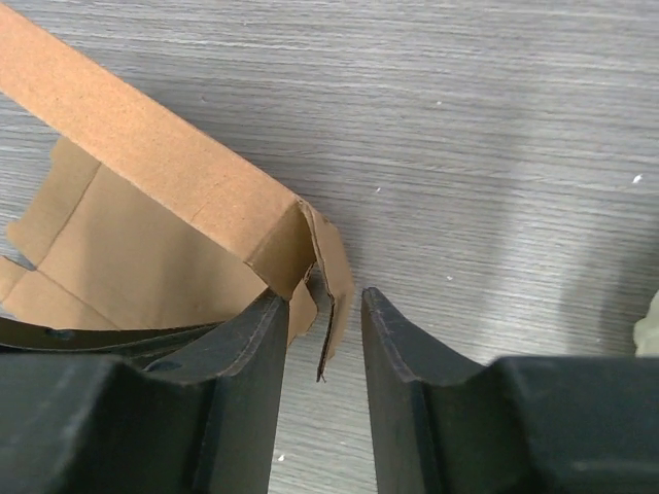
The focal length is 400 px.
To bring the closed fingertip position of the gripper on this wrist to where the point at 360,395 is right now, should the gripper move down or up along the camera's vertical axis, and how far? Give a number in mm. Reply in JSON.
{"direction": "down", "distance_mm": 54}

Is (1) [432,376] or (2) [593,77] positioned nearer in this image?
(1) [432,376]

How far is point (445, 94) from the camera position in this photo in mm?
187

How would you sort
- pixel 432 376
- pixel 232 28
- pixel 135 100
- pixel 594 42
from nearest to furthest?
1. pixel 432 376
2. pixel 135 100
3. pixel 594 42
4. pixel 232 28

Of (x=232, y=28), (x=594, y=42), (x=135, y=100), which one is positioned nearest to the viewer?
(x=135, y=100)

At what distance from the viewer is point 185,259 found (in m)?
0.207

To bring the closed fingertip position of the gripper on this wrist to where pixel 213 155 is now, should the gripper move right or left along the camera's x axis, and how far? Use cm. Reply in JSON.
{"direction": "left", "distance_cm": 3.3}

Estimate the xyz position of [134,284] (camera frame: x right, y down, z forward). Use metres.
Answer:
(-0.104, 0.020, 0.212)

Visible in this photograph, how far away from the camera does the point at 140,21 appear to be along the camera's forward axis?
21.3 centimetres

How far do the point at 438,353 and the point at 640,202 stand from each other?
149 mm

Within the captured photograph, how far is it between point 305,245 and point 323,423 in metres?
0.106

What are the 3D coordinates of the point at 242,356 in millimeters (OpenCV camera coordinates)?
(-18, 23, 84)

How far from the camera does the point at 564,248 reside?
0.179 meters

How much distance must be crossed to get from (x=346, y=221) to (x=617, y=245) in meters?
0.120

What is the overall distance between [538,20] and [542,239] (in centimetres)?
9.9

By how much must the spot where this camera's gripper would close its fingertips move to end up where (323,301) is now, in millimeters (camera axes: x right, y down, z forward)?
(-1, 9, 48)

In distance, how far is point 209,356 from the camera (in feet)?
0.269

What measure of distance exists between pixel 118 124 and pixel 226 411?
0.327ft

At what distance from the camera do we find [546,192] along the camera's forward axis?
18.0 centimetres

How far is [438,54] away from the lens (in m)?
0.188

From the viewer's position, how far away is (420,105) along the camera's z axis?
0.189m

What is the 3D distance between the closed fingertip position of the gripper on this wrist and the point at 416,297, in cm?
5.9

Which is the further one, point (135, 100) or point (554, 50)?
point (554, 50)

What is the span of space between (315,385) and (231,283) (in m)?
0.066

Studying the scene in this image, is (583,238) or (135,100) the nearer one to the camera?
(135,100)

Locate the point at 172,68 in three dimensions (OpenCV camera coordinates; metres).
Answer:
(-0.083, -0.093, 0.210)

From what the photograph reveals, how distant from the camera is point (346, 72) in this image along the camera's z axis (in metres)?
0.195
